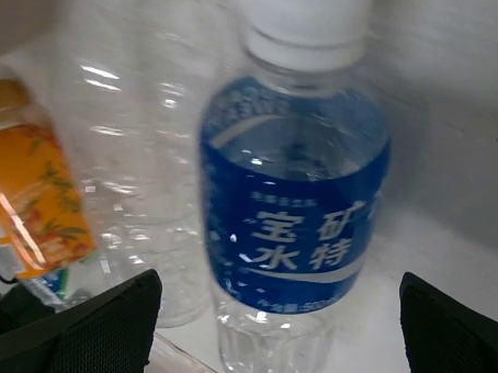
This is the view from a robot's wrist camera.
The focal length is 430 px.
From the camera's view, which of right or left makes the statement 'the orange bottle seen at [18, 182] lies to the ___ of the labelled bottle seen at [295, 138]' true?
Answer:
Left
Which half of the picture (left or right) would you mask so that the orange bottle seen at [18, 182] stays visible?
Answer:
Right
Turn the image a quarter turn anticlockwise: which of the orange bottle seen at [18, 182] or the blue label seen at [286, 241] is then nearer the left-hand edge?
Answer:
The orange bottle
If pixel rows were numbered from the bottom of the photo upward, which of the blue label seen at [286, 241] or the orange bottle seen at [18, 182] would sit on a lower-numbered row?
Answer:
The blue label
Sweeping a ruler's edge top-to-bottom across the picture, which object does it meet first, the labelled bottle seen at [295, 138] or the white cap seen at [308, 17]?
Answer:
The white cap
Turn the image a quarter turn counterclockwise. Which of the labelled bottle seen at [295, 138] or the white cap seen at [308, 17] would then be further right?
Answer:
The labelled bottle
